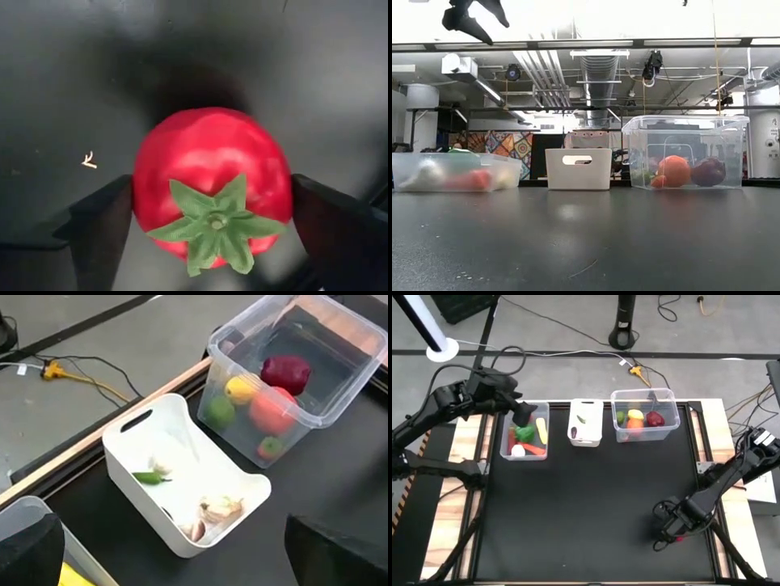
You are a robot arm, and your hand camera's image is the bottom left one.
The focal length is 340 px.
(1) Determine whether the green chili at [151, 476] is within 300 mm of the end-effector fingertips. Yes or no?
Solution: No.
